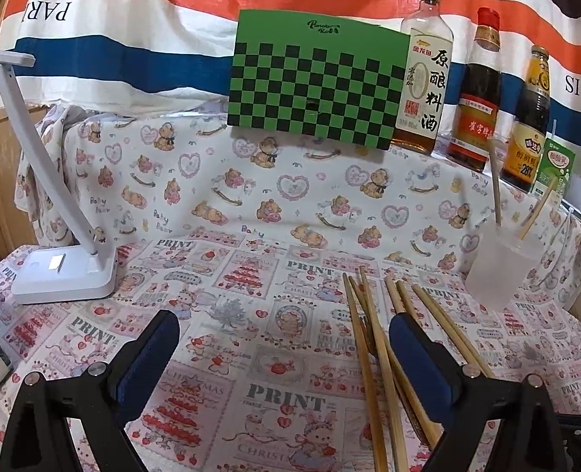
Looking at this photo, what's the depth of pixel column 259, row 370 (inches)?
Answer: 6.9 in
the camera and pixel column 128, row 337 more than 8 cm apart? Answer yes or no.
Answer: yes
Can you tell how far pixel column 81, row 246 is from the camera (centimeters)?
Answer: 23.3 cm
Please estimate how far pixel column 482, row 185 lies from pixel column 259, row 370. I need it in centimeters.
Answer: 33.5 cm
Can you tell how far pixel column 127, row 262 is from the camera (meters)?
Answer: 0.273 m
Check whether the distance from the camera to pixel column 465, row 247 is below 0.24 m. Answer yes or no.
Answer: no
